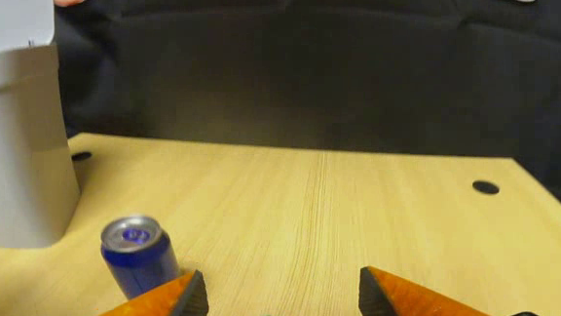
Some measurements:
Operator: What is the Euclidean distance between the point at (61, 257) and the blue pop can @ (138, 256)?
Robot: 212 millimetres
Operator: Range to the wooden desk @ (328, 209)?
Robot: 444 millimetres
Operator: From the camera's point of view, how much farther is the point at (496, 229) than the blue pop can @ (138, 256)?
Robot: 150 millimetres
Operator: Measure how far the point at (473, 29) and the wooden desk @ (328, 209) are from each other.
Robot: 419 millimetres
Operator: which one is more distant the point at (10, 133) or the point at (102, 115)
Robot: the point at (102, 115)
Operator: Give me the depth of the point at (260, 26).
Robot: 479 millimetres
